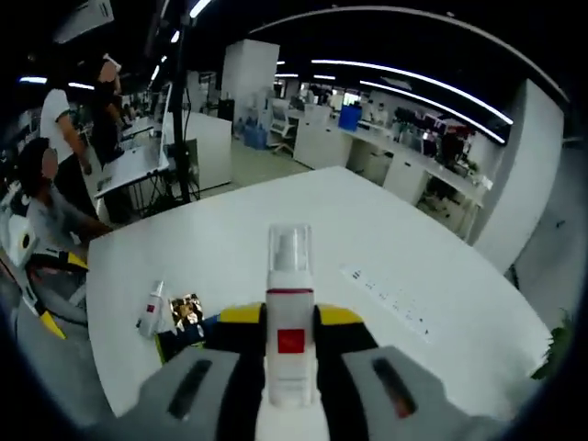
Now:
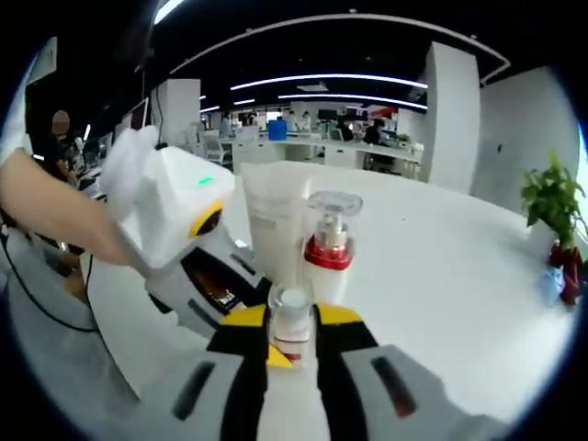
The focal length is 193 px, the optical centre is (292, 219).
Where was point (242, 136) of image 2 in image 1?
[311, 114]
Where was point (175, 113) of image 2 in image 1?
[248, 73]
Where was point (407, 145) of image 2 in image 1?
[474, 175]
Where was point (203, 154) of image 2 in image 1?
[268, 123]
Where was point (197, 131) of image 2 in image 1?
[267, 98]
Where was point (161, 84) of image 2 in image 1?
[237, 42]
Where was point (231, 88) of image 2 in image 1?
[312, 61]
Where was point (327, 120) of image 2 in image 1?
[403, 121]
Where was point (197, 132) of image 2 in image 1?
[266, 99]
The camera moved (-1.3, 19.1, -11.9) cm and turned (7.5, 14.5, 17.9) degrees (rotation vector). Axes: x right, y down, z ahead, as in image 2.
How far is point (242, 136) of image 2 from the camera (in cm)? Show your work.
In image 1: (311, 114)
Lens distortion: too large to triangulate
Depth: about 294.4 cm
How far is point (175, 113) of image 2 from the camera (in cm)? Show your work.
In image 1: (248, 73)
Lens distortion: too large to triangulate
Depth: about 340.7 cm
